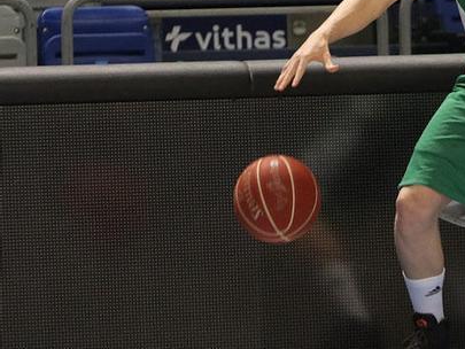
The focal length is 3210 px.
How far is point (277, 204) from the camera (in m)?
10.48
